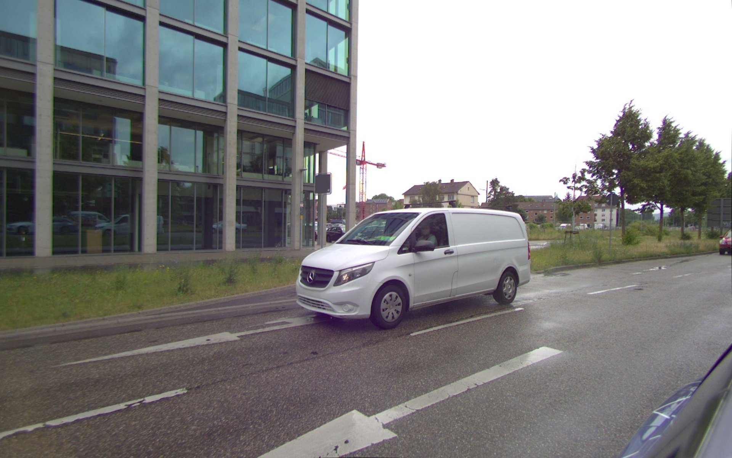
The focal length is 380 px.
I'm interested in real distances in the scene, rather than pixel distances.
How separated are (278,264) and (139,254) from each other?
31.6 feet

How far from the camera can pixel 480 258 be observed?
6.98m

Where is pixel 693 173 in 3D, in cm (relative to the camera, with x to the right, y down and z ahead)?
(2765, -411, 3146)

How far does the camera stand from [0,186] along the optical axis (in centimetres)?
1567

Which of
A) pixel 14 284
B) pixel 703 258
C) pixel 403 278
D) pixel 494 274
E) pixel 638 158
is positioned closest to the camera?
pixel 403 278

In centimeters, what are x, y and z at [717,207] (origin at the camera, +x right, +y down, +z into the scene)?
(3926, -183, 4169)

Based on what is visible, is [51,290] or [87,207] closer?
[51,290]

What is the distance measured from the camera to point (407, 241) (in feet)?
19.9

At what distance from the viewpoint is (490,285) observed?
722 centimetres

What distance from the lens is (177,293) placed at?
24.3 ft

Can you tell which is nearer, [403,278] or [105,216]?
[403,278]

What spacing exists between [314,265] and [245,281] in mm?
3194

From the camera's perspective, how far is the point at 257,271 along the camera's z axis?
10.8 meters

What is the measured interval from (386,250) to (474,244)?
200cm

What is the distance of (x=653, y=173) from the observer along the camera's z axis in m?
24.8

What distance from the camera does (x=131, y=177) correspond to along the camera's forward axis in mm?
18598

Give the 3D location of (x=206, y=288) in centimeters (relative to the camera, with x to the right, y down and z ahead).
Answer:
(-337, 134, 823)

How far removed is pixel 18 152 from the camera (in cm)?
1610

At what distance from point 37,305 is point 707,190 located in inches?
2104

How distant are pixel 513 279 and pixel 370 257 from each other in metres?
3.62

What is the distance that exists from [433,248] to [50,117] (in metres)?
16.9

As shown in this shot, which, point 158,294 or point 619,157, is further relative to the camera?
point 619,157

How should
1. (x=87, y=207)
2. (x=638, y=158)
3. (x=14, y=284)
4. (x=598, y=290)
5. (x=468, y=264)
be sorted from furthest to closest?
(x=638, y=158)
(x=87, y=207)
(x=598, y=290)
(x=14, y=284)
(x=468, y=264)
